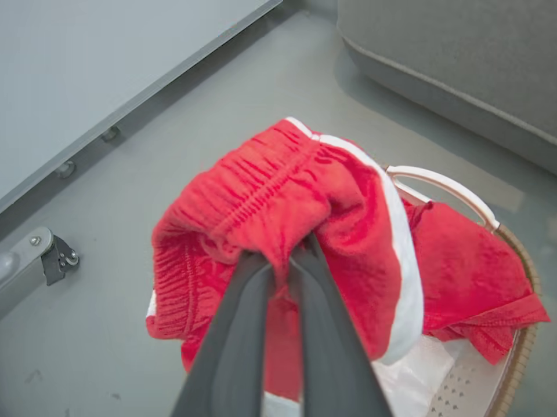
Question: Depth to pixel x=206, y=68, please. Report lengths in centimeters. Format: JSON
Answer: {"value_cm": 63.6}

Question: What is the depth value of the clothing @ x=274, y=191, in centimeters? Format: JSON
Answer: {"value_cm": 9.5}

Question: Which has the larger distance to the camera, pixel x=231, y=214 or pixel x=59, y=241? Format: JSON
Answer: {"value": "pixel x=59, y=241"}

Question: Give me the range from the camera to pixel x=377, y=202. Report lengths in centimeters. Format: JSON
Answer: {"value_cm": 10.4}

